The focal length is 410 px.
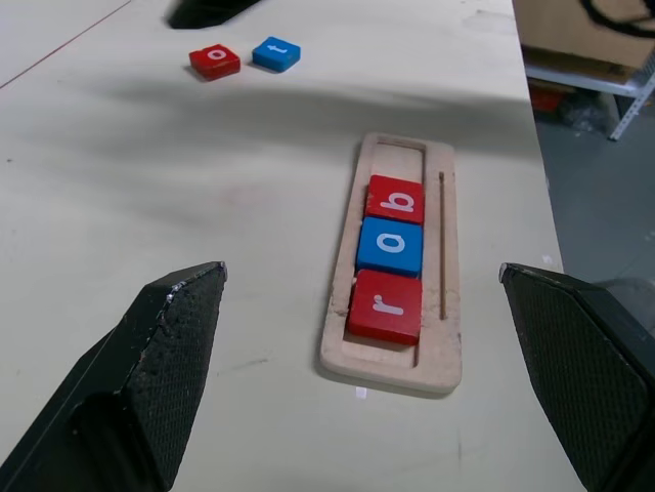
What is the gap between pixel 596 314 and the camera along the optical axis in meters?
0.069

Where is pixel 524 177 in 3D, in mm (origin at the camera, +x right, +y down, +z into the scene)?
(132, -46, 268)

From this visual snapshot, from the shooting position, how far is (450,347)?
0.592 ft

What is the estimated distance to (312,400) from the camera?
0.166m

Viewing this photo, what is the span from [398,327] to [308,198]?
0.099 m

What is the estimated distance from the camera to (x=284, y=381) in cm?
17.1

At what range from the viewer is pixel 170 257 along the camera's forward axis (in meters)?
0.207

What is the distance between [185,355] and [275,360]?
4.11 inches

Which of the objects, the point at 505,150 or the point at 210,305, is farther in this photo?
the point at 505,150

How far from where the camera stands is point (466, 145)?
28.8 centimetres

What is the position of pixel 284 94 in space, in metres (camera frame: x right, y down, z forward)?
(-0.033, -0.116, 0.311)

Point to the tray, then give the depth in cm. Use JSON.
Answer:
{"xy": [398, 160], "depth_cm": 26.7}

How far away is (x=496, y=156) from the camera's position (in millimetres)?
281

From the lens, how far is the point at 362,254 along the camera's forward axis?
0.202 meters

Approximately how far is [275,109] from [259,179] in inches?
3.11

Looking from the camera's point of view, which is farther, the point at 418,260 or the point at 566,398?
the point at 418,260

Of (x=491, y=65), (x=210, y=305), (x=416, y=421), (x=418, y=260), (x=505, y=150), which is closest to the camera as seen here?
(x=210, y=305)

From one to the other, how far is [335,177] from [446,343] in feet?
0.403
